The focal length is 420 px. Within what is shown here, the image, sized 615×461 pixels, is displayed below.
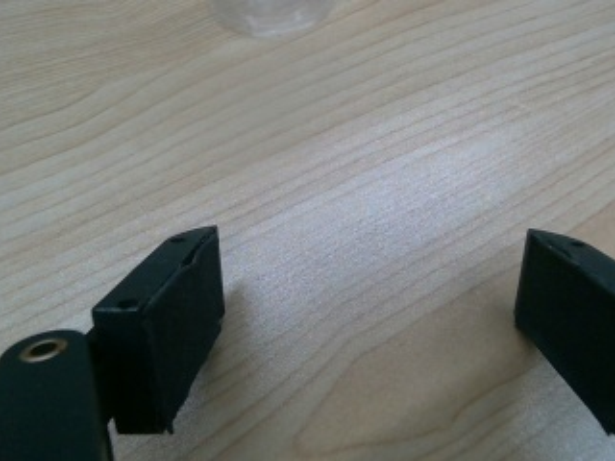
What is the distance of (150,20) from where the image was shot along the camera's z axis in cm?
16.2

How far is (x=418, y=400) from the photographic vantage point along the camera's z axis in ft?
0.301

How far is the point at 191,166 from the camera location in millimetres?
127

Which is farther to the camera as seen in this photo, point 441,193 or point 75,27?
point 75,27

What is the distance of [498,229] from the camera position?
0.112 meters

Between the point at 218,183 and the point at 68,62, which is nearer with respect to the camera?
the point at 218,183

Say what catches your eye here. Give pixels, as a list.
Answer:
- clear cup (270, 14)

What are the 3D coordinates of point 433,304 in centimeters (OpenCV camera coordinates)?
(3.1, 1.8, 10.2)

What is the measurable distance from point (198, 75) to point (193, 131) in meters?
0.025

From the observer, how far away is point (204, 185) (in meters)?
0.123

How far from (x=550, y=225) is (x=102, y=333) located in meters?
0.110

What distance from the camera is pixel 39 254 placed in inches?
4.50

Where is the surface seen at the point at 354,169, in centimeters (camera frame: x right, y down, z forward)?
(1.4, -1.8, 12.4)

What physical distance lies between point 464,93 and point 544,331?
88 millimetres

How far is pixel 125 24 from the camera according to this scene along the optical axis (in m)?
0.161

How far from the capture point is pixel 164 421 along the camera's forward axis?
0.067m

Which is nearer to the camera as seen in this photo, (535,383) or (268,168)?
(535,383)

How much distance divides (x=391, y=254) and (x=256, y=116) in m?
0.063
